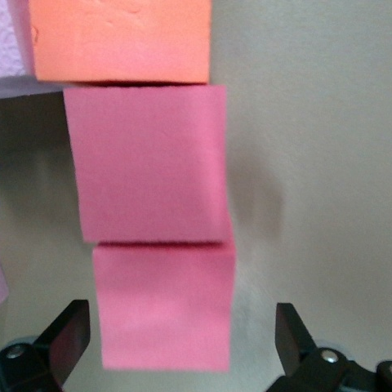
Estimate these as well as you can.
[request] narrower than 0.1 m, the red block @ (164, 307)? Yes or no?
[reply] yes
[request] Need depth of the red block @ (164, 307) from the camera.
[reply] Around 136 mm.
